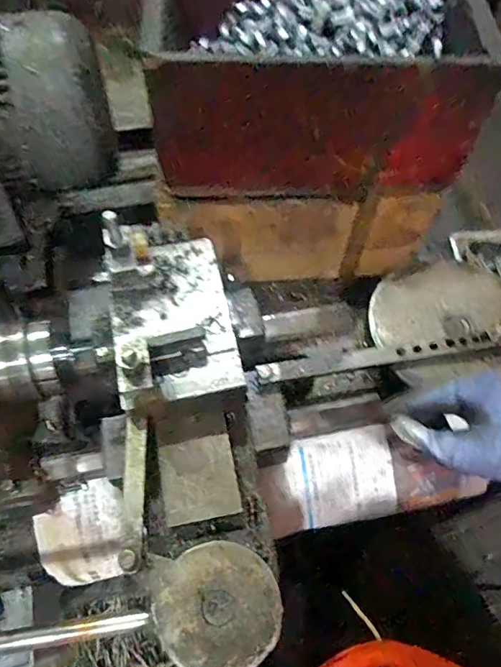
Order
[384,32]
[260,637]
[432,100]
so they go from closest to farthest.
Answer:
[260,637] < [432,100] < [384,32]

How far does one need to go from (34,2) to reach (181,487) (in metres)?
1.100

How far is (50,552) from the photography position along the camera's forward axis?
0.535 m

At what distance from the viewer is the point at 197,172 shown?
0.574 m

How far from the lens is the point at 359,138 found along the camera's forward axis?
560 mm

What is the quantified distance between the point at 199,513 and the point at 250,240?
1.237 ft

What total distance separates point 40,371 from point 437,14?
58.1cm

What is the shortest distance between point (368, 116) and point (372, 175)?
0.067 m

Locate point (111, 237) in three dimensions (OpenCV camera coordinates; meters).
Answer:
(-0.127, -0.085, 0.454)

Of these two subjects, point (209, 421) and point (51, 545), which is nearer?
point (209, 421)

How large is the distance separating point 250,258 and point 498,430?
437 mm

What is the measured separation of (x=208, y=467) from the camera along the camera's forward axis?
1.427 ft

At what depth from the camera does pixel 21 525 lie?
54.8cm

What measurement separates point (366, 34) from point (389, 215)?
0.641 ft

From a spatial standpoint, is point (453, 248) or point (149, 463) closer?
point (149, 463)

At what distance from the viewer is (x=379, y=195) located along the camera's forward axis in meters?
0.613

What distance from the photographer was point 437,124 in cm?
54.6

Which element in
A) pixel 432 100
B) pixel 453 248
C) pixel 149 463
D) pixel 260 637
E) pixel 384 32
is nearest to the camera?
pixel 260 637

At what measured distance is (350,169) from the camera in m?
0.582

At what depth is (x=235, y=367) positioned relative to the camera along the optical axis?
44.8 centimetres

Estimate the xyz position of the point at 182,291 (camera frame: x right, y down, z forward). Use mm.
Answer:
(-68, -40, 493)

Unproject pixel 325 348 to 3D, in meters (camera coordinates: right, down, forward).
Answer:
(0.088, 0.020, 0.575)

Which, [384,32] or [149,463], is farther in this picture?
[384,32]
